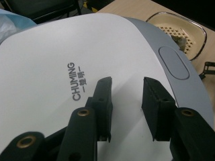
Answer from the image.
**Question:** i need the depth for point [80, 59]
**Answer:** 0.127 m

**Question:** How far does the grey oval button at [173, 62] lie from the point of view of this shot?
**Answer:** 0.140 m

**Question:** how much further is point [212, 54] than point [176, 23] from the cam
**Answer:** 0.091 m

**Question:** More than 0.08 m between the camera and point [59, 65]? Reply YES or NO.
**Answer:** YES

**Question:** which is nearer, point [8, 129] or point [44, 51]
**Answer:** point [8, 129]

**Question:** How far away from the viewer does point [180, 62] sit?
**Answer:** 0.141 m

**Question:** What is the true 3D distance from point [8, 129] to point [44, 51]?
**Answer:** 0.069 m

